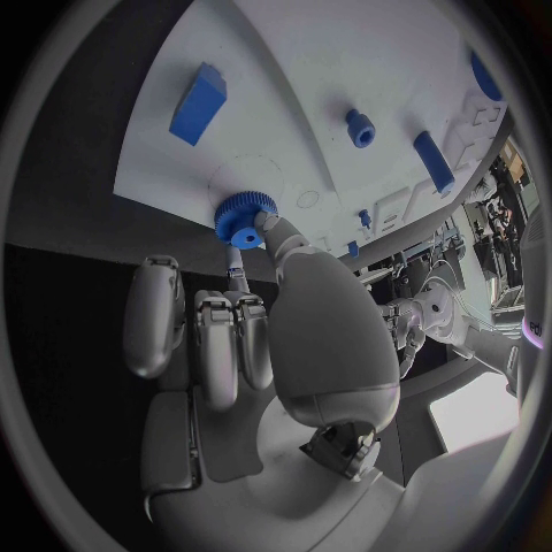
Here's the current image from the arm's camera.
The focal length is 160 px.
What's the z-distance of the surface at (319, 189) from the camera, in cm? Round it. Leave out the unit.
13
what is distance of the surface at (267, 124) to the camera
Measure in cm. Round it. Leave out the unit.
7
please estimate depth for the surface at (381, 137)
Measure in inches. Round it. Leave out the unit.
3
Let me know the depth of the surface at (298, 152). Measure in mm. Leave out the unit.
93
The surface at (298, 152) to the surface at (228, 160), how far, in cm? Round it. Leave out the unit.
5
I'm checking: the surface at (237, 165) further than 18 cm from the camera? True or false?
false
